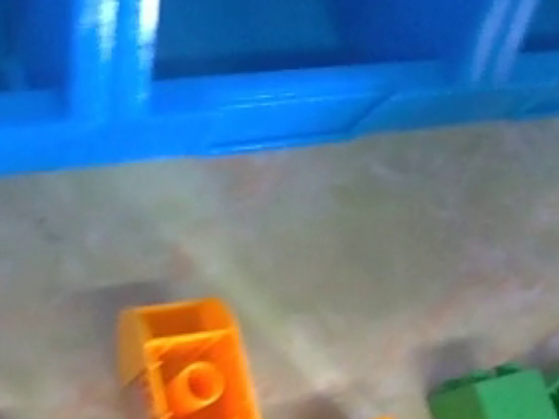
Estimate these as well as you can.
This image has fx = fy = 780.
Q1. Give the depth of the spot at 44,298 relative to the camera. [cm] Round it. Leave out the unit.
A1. 27

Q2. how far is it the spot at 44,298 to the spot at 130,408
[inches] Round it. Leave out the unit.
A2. 2

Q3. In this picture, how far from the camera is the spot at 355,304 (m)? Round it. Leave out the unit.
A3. 0.33

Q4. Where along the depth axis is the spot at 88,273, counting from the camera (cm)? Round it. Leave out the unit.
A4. 28

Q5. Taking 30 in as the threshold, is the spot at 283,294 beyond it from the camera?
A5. No.

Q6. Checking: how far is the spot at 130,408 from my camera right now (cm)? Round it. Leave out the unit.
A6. 26

